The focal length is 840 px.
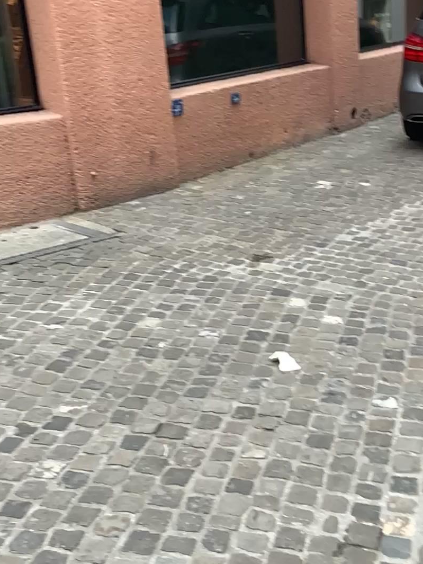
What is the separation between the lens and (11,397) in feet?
10.5

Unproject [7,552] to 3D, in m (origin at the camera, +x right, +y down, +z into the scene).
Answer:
(-0.56, 0.74, 2.36)

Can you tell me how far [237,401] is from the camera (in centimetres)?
316

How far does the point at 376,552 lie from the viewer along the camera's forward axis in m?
2.34

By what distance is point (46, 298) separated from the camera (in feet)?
13.5

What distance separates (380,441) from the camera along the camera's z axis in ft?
9.47

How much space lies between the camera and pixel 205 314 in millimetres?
3930

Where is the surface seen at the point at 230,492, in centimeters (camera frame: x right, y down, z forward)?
(6, 65, 262)

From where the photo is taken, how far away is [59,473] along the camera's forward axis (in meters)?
2.73

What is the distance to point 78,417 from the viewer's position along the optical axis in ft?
10.0

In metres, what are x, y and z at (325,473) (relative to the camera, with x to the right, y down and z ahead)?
(0.37, 0.62, 2.71)

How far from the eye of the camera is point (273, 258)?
4.64m
